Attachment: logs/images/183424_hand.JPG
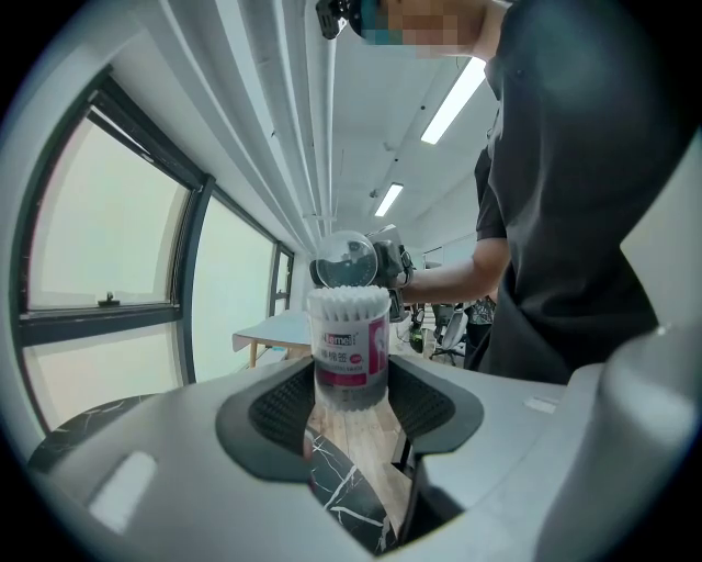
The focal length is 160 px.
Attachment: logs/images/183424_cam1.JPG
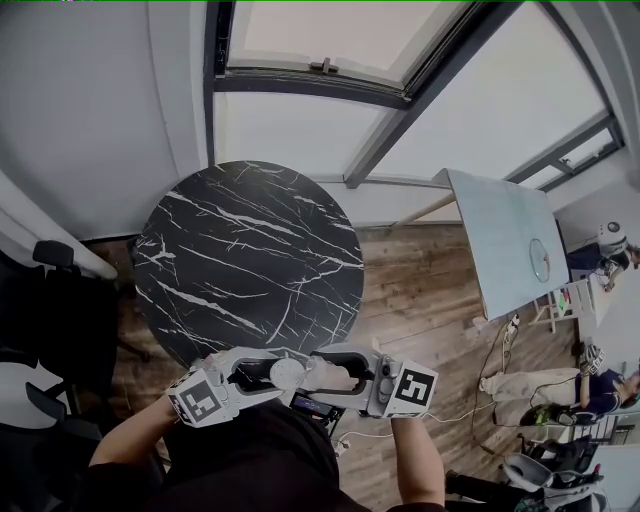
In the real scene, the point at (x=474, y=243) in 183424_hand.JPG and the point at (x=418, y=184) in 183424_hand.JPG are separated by 5.5 feet, point to point.
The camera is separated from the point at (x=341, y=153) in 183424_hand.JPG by 7.5 feet.
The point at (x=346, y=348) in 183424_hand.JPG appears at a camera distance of 0.3 feet.
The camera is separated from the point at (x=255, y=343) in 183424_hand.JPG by 3.5 feet.
